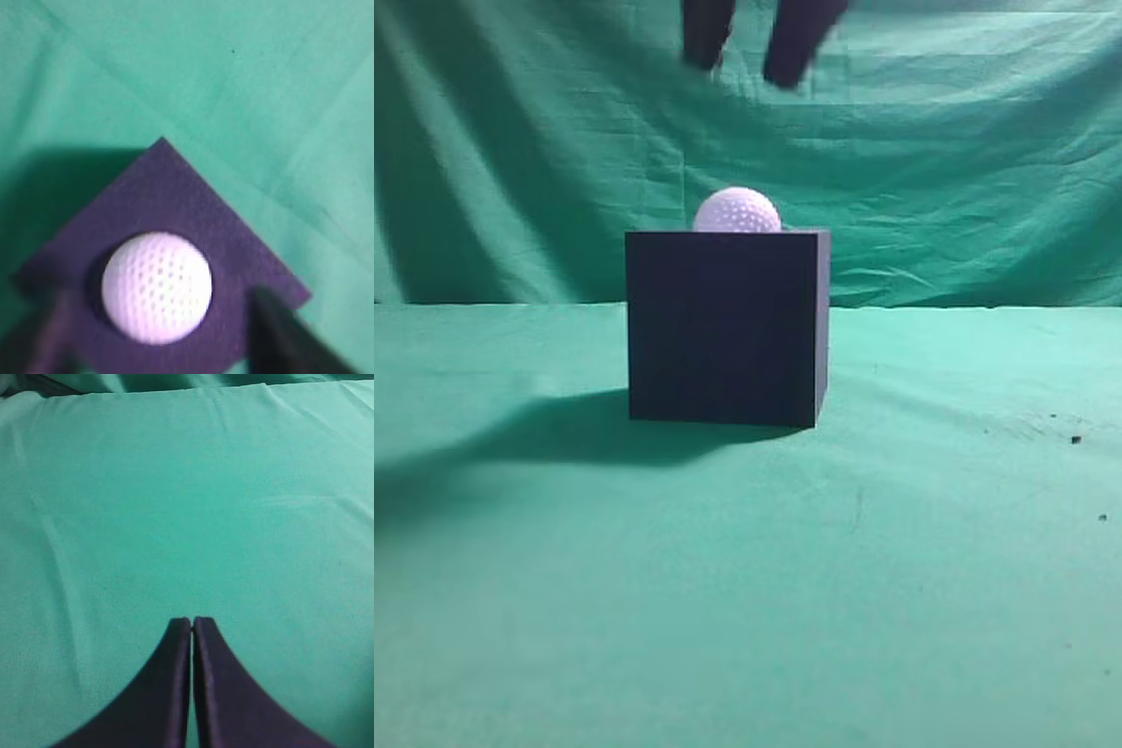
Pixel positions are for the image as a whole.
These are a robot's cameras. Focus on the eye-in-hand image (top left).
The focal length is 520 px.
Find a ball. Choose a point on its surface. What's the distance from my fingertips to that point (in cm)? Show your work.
Where the fingertips would meet: pixel (154, 280), depth ≈ 12.1 cm
Ball: pixel (157, 287), depth ≈ 18.0 cm
Forward = object depth - fingertip depth = 18.0 - 12.1 = 5.9 cm
Right of the fingertips ≈ 0.1 cm
Down from the fingertips ≈ 1.5 cm
Straight-line distance = √(forward² + right² + down²) = √(5.9² + 0.1² + 1.5²) = 6.1 cm
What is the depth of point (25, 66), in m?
0.28
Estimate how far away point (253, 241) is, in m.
0.19
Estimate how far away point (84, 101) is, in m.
0.28
